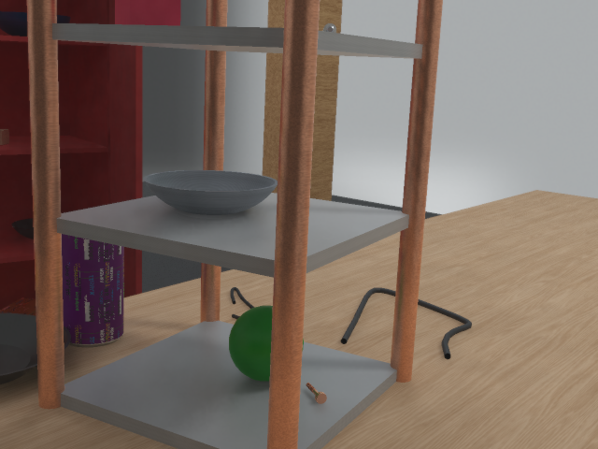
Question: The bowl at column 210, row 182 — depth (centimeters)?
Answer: The distance from the camera to the bowl at column 210, row 182 is 70 cm.

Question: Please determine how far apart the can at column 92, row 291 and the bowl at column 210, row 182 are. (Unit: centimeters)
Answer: Straight-line distance, the can at column 92, row 291 to the bowl at column 210, row 182: 17 cm.

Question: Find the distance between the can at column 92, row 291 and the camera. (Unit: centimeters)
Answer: The can at column 92, row 291 sits 74 cm from the camera.

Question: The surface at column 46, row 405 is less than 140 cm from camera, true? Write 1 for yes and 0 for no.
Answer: 1

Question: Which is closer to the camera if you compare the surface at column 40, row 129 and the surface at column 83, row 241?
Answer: Of the two, the surface at column 40, row 129 and the surface at column 83, row 241, the one nearest the camera is the surface at column 40, row 129.

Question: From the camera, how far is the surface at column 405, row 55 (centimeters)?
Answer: As far as I can tell, the surface at column 405, row 55 is 61 cm from the camera.

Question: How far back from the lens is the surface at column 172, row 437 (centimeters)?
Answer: The surface at column 172, row 437 sits 57 cm from the camera.

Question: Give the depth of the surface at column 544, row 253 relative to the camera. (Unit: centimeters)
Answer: Relative to the camera, the surface at column 544, row 253 sits at a depth of 124 cm.

